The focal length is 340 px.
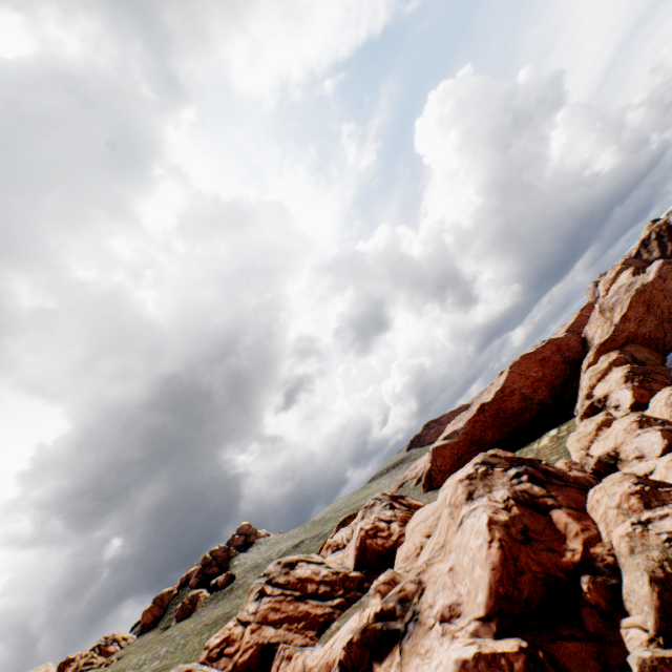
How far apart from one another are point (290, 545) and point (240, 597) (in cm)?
1630

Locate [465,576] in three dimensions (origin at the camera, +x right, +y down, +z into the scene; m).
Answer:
(7.45, 13.85, 19.31)

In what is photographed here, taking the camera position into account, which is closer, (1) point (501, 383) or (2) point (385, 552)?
(2) point (385, 552)

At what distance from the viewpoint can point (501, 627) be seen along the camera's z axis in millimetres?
15742

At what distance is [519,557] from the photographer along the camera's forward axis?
1664cm

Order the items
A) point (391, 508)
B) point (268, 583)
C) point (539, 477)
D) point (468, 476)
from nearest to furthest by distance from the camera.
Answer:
point (539, 477)
point (468, 476)
point (268, 583)
point (391, 508)

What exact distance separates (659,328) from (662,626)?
138 feet

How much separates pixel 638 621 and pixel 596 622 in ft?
5.97

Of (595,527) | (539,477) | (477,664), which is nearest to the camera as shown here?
(477,664)

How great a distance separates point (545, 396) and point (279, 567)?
4847 cm

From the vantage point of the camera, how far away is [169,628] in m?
62.3

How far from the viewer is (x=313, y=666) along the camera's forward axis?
80.1 feet

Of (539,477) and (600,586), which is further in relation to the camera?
(539,477)

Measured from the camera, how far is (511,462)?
88.1 ft

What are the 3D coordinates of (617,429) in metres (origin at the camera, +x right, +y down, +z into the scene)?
(22.90, 7.63, 27.30)

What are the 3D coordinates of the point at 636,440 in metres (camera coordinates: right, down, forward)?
(22.37, 7.77, 24.98)

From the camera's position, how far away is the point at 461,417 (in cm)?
6625

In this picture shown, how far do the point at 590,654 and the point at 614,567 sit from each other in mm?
4017

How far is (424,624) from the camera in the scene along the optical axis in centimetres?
1978

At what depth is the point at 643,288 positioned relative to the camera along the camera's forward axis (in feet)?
139

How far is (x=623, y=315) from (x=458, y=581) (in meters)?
41.1

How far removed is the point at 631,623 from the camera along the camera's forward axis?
1311 centimetres

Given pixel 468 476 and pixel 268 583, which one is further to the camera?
pixel 268 583
